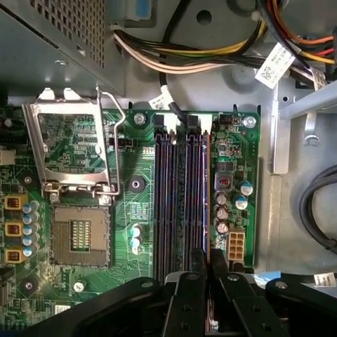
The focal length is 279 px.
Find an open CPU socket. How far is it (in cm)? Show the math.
Pixel: (78, 235)
Endpoints: (79, 264), (82, 206)
Apparent span = √((82 − 79)² + (264 − 206)²) = 58 px
Real span ≈ 4.1 cm
Distance from the camera = focal length × real span / apparent span = 279 × 4.1 / 58 = 19.7 cm
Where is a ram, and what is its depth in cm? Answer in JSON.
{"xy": [206, 204], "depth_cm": 17.4}
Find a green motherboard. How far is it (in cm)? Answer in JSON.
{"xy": [139, 211], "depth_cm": 18.9}
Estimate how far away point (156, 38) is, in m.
0.19
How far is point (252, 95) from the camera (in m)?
0.19
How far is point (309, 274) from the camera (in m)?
0.20
